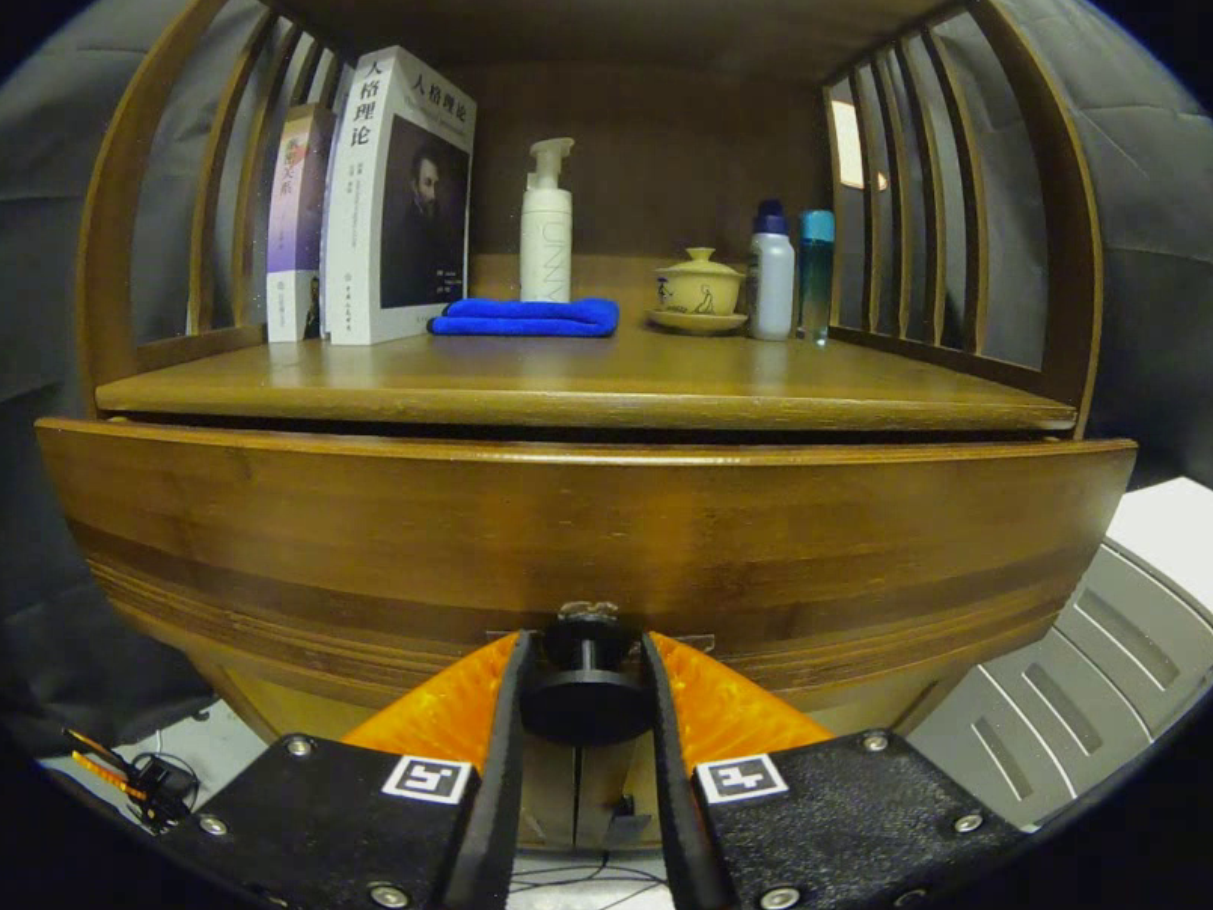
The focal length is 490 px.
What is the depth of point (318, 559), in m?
0.137
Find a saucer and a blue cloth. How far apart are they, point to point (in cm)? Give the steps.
Saucer: at (701, 324), depth ≈ 38.2 cm
Blue cloth: at (473, 317), depth ≈ 35.6 cm
Gap in the image plane ≈ 17.7 cm
Depth gap = 38.2 - 35.6 = 2.6 cm
Total distance = √(gap in the image plane² + depth gap²) = √(17.7² + 2.6²) = 17.9 cm
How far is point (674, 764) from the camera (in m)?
0.069
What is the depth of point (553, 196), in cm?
36.6
